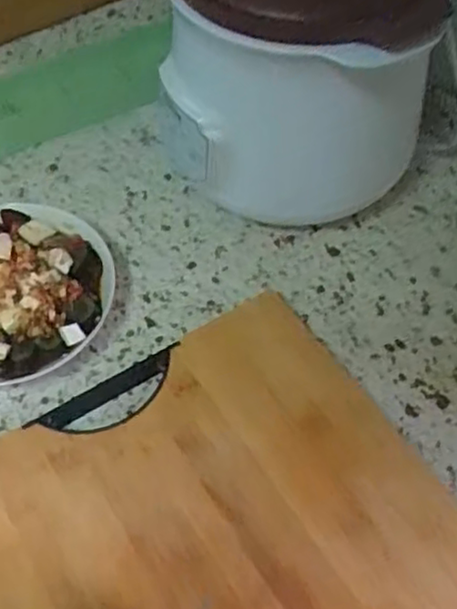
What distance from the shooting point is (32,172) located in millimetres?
650

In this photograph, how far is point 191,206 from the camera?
24.72 inches

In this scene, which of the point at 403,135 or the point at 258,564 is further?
the point at 403,135

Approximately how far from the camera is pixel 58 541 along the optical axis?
0.446 m

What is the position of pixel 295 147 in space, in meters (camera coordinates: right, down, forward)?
(0.049, -0.115, 0.523)

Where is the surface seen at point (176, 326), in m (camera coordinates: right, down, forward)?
(-0.041, 0.017, 0.555)

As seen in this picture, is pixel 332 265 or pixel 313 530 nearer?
pixel 313 530

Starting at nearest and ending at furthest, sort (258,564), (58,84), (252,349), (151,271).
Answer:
(258,564) < (252,349) < (151,271) < (58,84)

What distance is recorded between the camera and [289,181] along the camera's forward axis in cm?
55.5

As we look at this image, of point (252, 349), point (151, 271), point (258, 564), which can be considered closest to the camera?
point (258, 564)

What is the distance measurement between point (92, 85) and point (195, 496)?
17.57 inches

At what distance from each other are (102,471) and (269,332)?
150 mm

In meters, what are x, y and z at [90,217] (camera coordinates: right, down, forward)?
(-0.120, -0.076, 0.616)

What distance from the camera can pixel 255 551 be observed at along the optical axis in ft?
1.452

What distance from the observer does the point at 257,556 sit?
44.1cm

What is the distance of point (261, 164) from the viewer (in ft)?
1.768

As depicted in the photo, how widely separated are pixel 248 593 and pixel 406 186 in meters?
0.379

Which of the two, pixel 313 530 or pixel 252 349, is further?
pixel 252 349

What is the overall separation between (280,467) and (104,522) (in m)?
0.118

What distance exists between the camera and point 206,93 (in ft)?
1.652

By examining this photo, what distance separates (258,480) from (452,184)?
333mm

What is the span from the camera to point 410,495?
454 millimetres

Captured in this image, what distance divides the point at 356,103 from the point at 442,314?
180 mm
